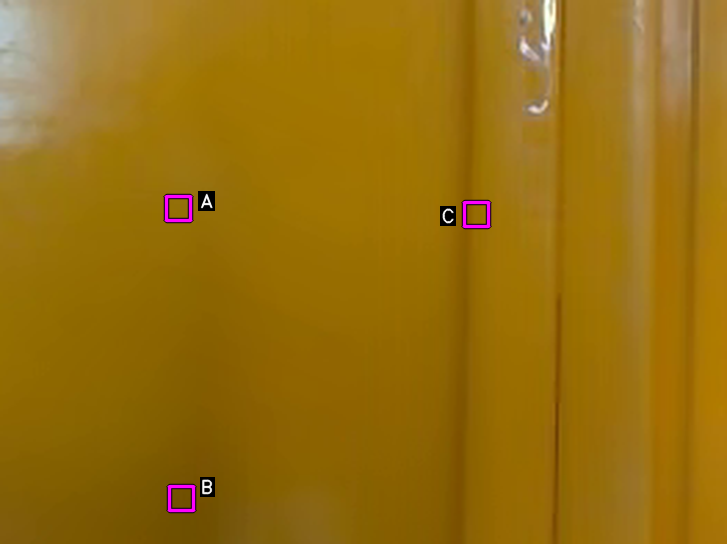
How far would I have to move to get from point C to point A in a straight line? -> approx. 10.8 cm
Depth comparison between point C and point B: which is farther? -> point B
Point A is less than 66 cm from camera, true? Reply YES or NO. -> YES
